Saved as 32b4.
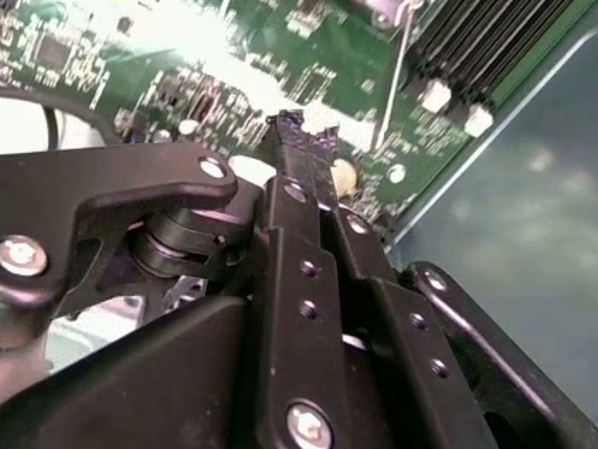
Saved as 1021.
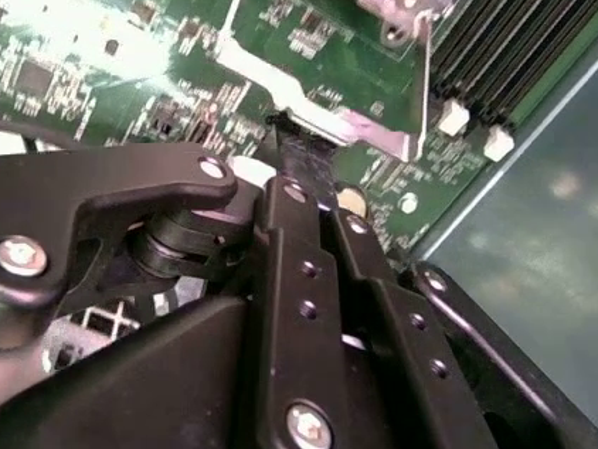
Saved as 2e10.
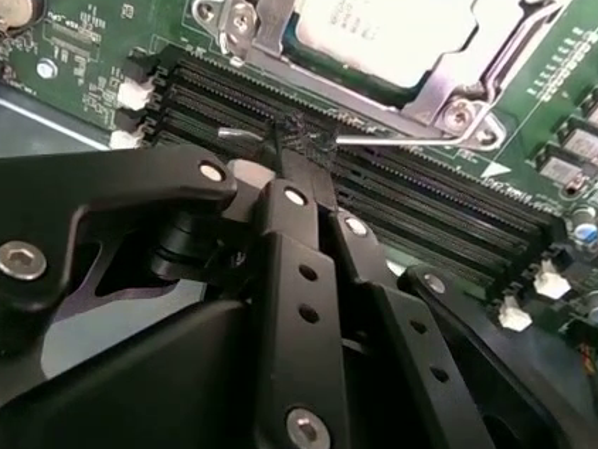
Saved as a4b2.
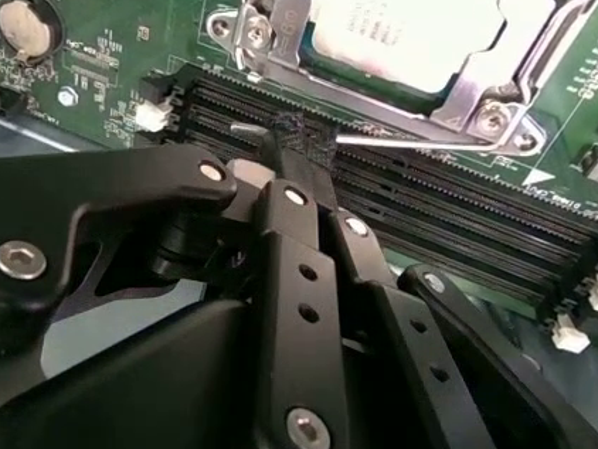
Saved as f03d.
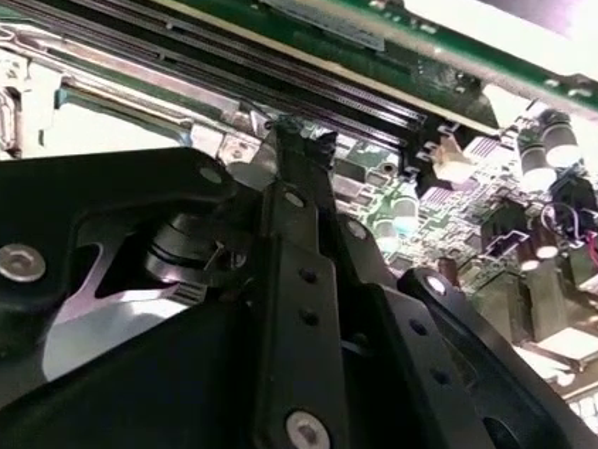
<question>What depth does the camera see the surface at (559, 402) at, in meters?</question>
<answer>0.102</answer>
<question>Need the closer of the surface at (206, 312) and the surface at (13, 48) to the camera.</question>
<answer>surface at (206, 312)</answer>
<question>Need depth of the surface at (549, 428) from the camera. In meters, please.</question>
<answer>0.095</answer>
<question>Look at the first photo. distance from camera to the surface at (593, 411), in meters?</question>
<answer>0.153</answer>
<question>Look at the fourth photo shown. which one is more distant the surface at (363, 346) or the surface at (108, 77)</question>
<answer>surface at (108, 77)</answer>
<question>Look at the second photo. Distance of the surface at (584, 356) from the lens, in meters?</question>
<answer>0.161</answer>
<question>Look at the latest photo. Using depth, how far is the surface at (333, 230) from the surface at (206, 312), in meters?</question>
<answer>0.048</answer>
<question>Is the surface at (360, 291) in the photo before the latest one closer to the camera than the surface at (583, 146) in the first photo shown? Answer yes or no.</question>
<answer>yes</answer>
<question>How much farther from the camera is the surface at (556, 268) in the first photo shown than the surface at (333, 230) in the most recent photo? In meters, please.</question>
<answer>0.056</answer>
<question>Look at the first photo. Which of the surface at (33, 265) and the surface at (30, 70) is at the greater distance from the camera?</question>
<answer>surface at (30, 70)</answer>
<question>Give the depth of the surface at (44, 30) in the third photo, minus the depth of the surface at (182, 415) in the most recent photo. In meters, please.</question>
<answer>0.119</answer>
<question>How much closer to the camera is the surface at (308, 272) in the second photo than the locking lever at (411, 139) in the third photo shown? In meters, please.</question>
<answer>0.082</answer>
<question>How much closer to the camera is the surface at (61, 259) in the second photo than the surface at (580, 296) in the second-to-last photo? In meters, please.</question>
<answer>0.107</answer>
